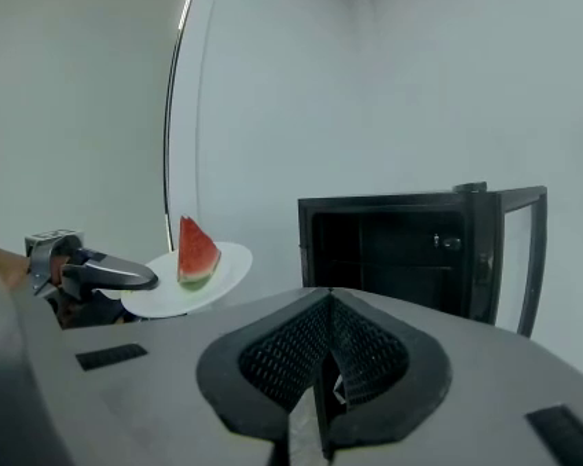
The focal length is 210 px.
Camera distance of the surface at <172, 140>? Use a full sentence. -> The surface at <172, 140> lies at roughly 25.5 inches from the camera.
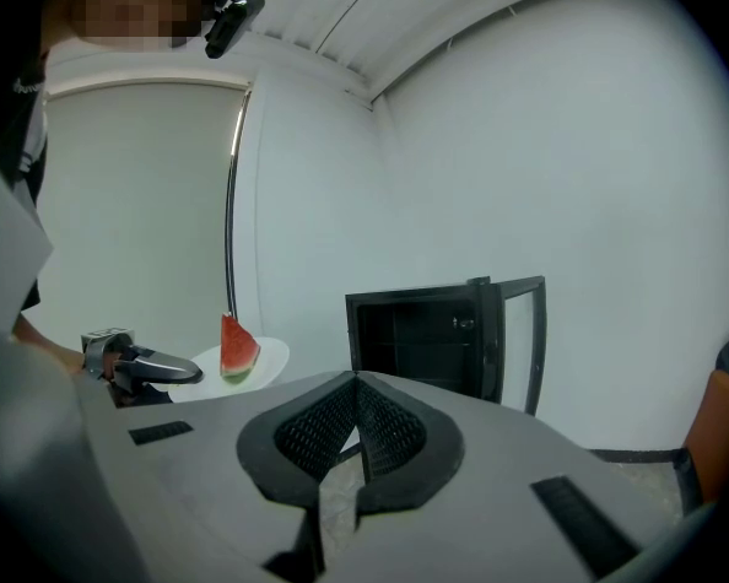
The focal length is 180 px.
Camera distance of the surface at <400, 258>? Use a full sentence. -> The surface at <400, 258> lies at roughly 49.5 inches from the camera.
